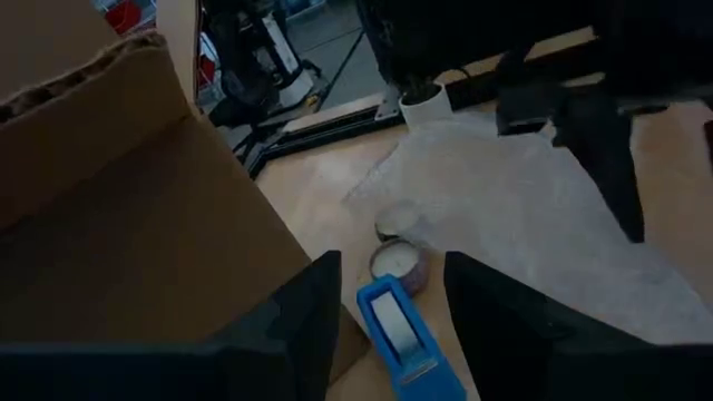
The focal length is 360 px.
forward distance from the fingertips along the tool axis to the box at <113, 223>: 88 mm
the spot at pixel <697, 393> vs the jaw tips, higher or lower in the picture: lower
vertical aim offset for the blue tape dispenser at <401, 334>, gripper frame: down: 144 mm
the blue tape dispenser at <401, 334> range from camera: 291 mm
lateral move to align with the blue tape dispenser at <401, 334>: right: 24 mm
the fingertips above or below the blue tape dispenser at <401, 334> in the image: above
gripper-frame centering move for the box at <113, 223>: left: 149 mm; down: 24 mm
